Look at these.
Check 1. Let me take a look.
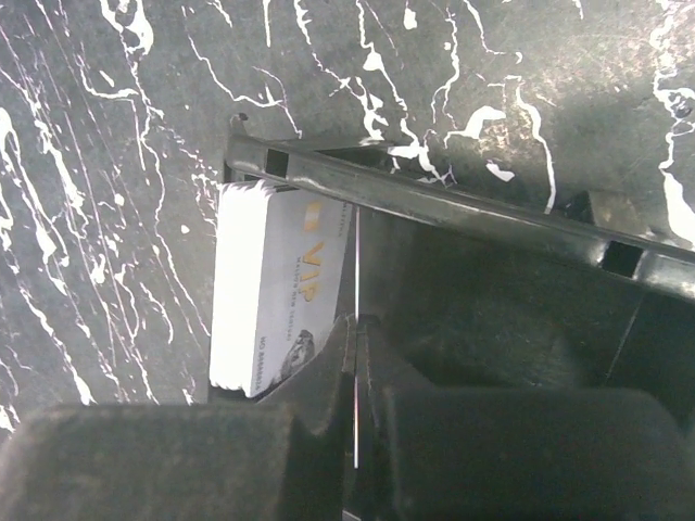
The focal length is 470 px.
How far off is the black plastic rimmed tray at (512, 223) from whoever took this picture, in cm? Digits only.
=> 11.1
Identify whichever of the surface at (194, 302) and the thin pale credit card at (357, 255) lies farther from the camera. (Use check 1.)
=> surface at (194, 302)
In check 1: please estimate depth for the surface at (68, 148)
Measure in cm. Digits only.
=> 27.9
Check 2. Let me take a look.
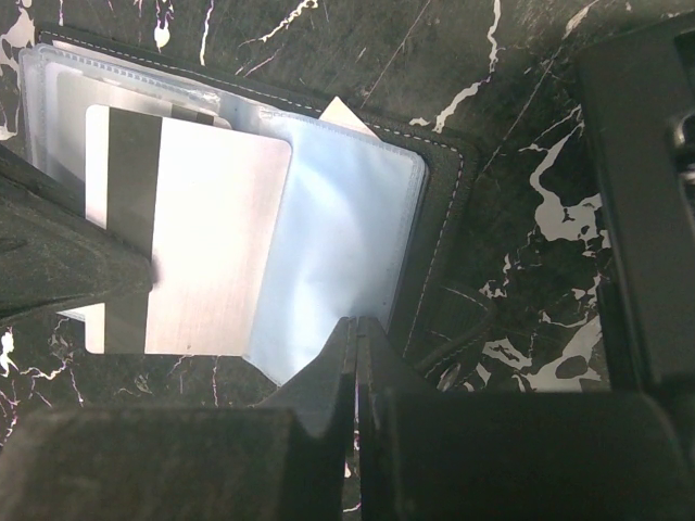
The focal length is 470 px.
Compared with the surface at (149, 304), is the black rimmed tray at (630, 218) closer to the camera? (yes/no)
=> Yes
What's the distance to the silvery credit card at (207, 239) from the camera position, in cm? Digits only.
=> 15.0
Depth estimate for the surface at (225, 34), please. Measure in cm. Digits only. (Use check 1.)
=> 21.6
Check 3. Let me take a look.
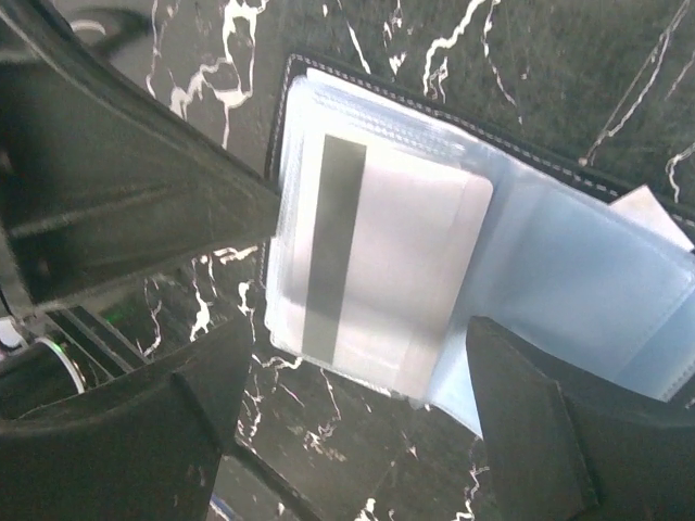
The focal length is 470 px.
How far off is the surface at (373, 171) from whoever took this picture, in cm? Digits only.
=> 13.3
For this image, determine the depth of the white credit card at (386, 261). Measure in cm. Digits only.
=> 14.5
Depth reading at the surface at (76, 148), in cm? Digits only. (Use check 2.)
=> 14.6
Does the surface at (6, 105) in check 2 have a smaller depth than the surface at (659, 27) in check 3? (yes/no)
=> No
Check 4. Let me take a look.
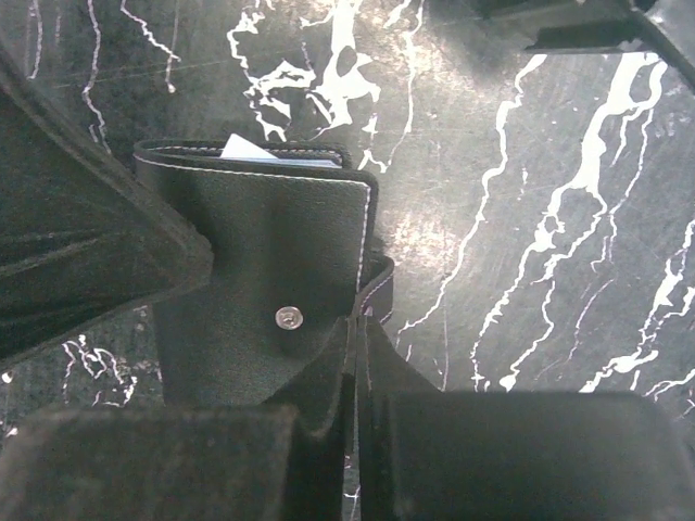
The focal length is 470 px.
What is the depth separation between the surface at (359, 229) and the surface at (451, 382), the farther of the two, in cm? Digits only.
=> 6.3
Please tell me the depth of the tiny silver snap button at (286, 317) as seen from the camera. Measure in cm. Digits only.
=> 16.0
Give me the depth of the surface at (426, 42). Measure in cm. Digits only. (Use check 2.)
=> 12.1
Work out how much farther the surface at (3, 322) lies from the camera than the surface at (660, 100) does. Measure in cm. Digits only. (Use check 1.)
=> 20.5
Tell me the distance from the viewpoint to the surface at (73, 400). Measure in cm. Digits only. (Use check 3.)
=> 8.4
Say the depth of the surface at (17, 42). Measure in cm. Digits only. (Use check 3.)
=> 10.2
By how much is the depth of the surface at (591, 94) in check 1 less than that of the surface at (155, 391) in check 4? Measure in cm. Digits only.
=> 4.2
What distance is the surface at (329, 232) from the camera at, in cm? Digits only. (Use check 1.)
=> 20.2
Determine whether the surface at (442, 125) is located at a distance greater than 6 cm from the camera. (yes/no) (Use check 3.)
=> Yes
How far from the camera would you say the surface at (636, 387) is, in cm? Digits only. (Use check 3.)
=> 12.6
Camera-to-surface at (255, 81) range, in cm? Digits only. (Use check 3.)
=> 17.4
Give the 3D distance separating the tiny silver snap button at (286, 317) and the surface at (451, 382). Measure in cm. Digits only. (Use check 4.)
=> 9.3
